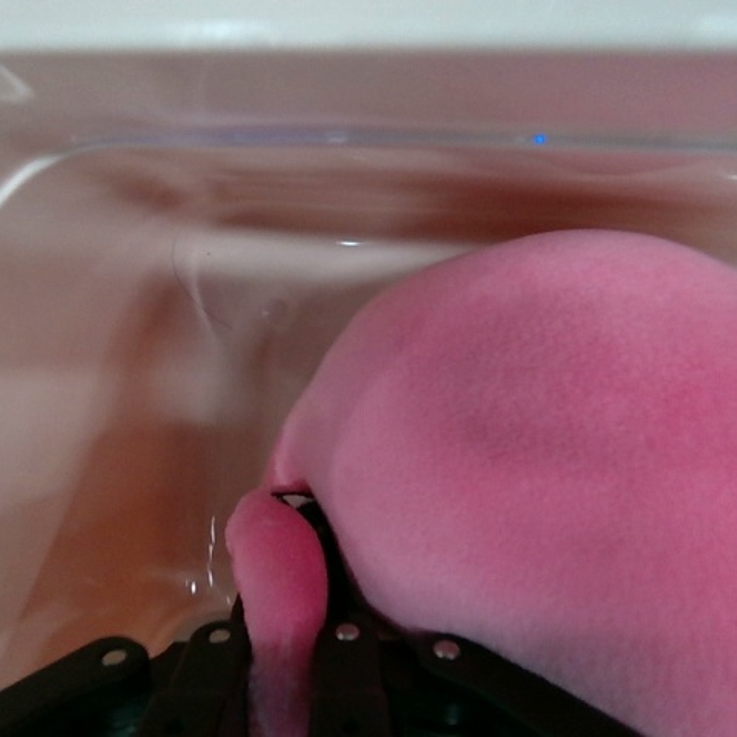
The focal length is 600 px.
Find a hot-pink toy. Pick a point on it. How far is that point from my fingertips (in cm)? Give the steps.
Where the fingertips would meet: pixel (297, 587), depth ≈ 16.4 cm
Hot-pink toy: pixel (556, 446), depth ≈ 11.9 cm
Forward = object depth - fingertip depth = 11.9 - 16.4 = -4.5 cm
Right of the fingertips ≈ 5.5 cm
Down from the fingertips ≈ -4.5 cm
Straight-line distance = √(forward² + right² + down²) = √((-4.5)² + 5.5² + (-4.5)²) = 8.4 cm
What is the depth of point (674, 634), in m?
0.101
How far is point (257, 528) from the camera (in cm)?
12.5
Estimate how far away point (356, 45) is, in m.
0.133
